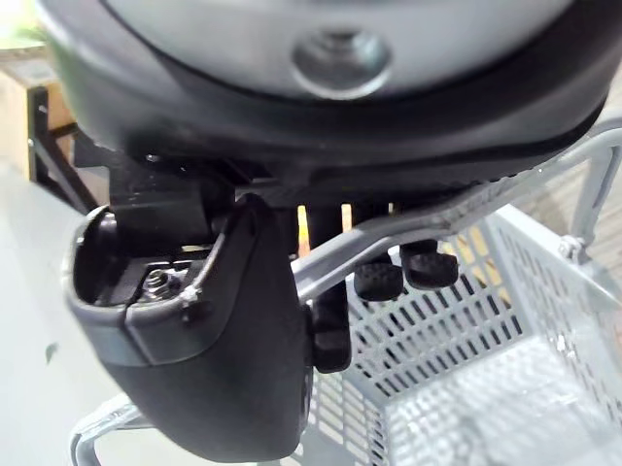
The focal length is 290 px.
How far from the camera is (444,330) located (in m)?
0.355

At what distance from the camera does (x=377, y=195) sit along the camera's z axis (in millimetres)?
79

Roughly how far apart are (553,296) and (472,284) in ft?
0.293

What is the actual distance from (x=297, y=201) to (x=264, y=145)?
2.7 centimetres

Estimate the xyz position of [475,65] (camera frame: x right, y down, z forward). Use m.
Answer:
(0.024, -0.026, 0.044)

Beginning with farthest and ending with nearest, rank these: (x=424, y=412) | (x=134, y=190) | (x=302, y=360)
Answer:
1. (x=424, y=412)
2. (x=302, y=360)
3. (x=134, y=190)

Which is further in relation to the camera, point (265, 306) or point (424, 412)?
point (424, 412)

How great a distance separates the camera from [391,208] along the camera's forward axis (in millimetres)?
113

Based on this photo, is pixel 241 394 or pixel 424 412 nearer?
pixel 241 394

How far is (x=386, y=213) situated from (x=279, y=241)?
0.055 meters

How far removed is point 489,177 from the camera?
0.218 ft

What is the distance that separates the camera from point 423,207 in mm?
103

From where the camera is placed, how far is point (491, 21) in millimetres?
39

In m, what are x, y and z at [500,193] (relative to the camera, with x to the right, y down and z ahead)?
(0.064, -0.015, 0.102)

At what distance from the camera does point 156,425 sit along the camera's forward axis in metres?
0.066

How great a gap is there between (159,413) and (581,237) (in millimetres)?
246

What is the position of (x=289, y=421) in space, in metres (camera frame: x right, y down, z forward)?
(-0.008, 0.051, 0.081)

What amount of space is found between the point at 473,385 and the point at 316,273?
36.2 centimetres

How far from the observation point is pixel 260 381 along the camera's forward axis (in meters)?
0.067

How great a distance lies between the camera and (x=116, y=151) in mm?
62

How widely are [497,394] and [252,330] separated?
436mm

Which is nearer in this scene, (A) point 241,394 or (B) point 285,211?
(A) point 241,394

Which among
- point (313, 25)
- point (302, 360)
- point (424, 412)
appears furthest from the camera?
point (424, 412)
